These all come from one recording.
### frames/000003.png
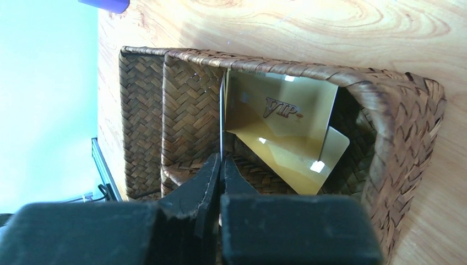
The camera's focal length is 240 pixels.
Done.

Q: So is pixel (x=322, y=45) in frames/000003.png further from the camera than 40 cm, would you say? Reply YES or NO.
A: NO.
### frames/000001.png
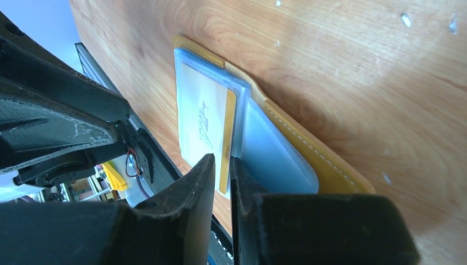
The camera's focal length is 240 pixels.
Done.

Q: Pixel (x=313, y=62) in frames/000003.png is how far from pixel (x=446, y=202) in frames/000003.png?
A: I get 11.1 cm.
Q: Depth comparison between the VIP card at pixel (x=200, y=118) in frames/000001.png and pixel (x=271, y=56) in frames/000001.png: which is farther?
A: My answer is the VIP card at pixel (x=200, y=118) in frames/000001.png.
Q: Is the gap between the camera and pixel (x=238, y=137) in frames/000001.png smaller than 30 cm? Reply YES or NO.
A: YES.
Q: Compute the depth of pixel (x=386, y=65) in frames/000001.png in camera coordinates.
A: Somewhere near 7.5 cm.
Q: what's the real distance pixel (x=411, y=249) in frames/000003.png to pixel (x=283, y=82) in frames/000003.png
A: I get 12.5 cm.
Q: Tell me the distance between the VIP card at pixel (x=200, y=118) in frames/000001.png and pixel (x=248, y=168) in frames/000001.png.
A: Straight line: 5.3 cm.
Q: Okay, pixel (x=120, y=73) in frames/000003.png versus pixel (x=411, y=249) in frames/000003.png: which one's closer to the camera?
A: Pixel (x=411, y=249) in frames/000003.png.
